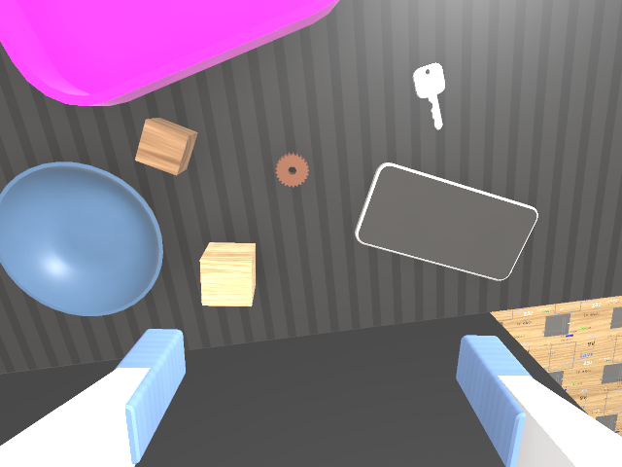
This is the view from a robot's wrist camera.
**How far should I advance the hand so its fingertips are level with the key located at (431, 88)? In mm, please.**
253 mm

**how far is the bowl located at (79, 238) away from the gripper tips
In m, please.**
0.322 m

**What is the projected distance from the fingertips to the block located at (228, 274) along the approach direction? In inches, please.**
8.3 in

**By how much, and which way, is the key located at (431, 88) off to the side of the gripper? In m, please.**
right by 0.096 m

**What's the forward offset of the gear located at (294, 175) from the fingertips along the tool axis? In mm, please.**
241 mm

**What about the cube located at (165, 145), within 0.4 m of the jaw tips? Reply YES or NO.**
YES

